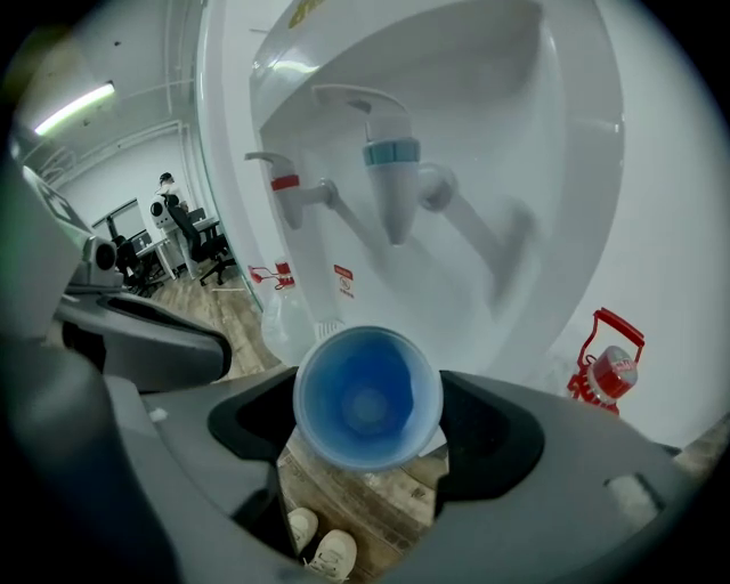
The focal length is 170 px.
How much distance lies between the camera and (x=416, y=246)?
0.122 m

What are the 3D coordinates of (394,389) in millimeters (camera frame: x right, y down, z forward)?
(15, 60, 92)

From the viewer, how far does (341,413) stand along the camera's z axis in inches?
3.50

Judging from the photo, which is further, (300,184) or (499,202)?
(300,184)

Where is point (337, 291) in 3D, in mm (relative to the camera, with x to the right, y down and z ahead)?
(-44, 4, 240)

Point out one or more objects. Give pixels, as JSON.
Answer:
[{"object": "water dispenser", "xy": [549, 171]}]

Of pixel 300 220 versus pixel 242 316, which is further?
pixel 242 316

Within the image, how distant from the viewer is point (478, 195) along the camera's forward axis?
0.247 feet

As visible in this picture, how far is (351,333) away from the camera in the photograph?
0.294ft

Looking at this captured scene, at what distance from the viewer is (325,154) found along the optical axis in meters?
0.132

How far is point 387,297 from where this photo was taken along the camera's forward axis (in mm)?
172

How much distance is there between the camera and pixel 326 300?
0.879ft

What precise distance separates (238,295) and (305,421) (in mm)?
1623

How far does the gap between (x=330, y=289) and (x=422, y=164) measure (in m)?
0.200

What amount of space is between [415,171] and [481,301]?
9.1cm

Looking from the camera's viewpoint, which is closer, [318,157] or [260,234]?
[318,157]

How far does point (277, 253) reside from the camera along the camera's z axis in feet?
2.025
